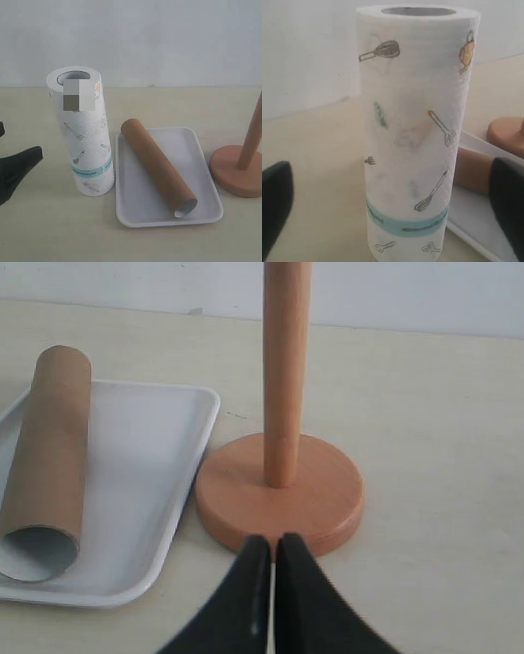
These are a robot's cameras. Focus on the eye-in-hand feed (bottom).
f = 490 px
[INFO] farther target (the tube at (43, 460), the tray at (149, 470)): The tray
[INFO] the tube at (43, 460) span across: 5 cm
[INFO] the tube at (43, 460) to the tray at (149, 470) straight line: 9 cm
